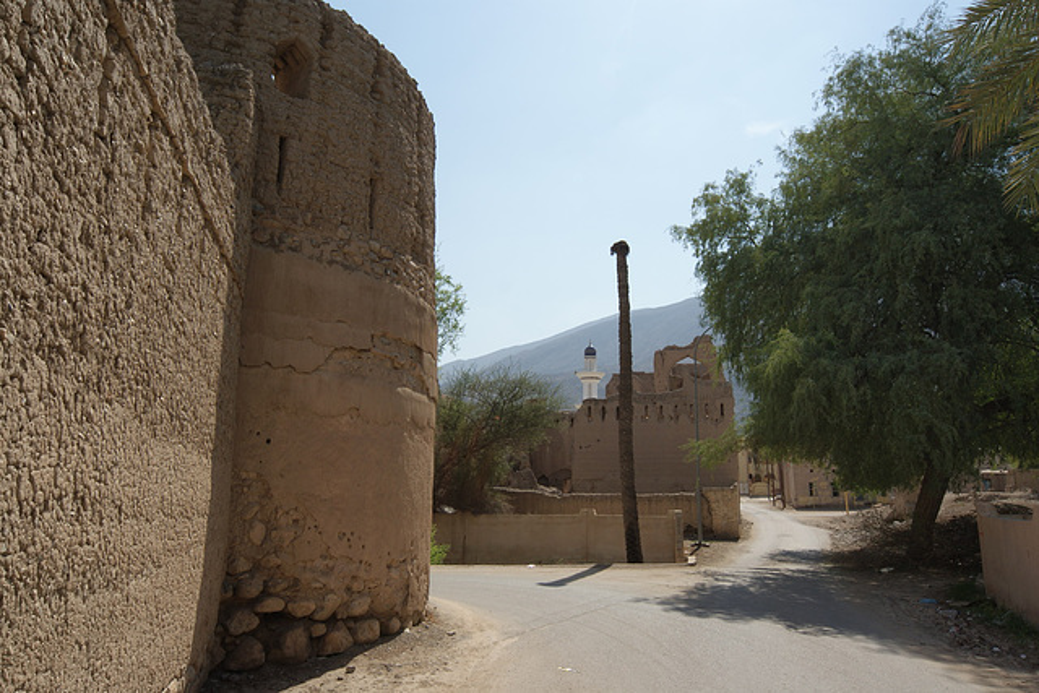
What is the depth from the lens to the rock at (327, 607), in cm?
682.4
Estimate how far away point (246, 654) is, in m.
6.295
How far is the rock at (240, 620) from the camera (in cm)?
632.8
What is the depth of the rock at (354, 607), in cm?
705.5
